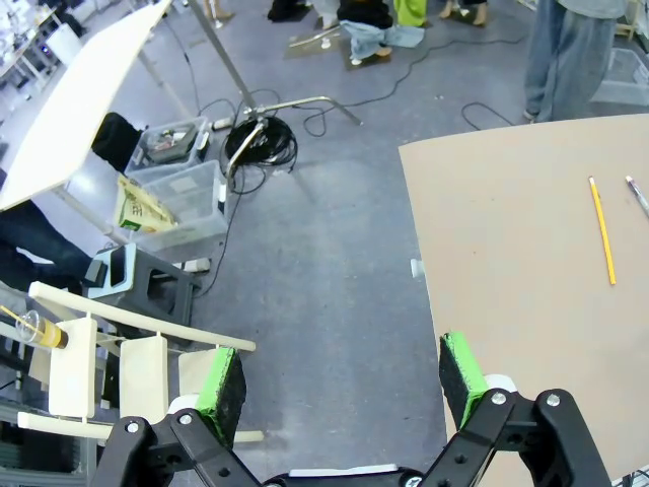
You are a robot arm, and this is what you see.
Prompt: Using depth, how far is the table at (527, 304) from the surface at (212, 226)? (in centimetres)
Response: I'd say 155.2 cm.

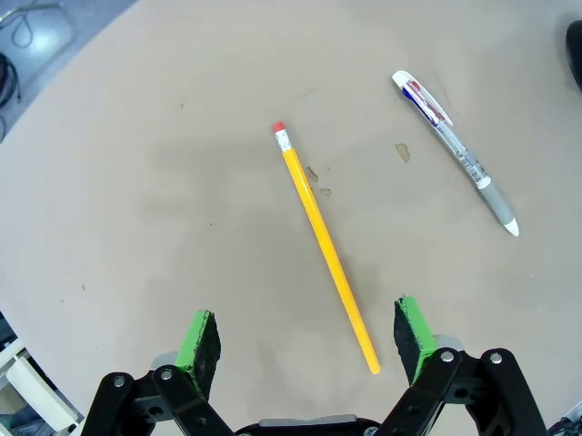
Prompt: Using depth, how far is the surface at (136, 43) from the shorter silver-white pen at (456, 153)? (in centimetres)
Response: I'd say 22.1 cm.

